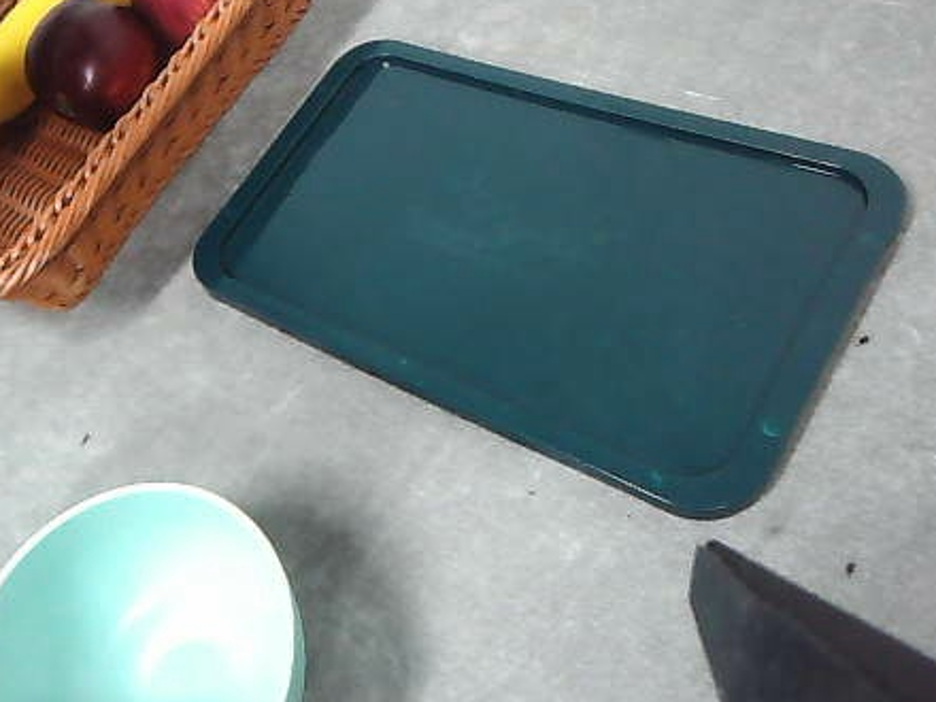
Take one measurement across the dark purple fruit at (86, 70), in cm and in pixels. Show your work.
True size ≈ 6.0 cm
Edges: (64, 115), (118, 7)
Size in pixels = √((118 - 64)² + (115 - 7)²) = 121 px
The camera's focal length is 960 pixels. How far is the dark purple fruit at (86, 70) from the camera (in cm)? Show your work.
Distance = focal length · true size / size in pixels = 960 · 6.0 / 121 = 47.6 cm
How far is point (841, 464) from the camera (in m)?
0.322
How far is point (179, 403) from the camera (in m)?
0.419
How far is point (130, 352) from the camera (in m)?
0.442
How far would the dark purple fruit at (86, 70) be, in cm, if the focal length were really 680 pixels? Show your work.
Distance = focal length · true size / size in pixels = 680 · 6.0 / 121 = 33.7 cm
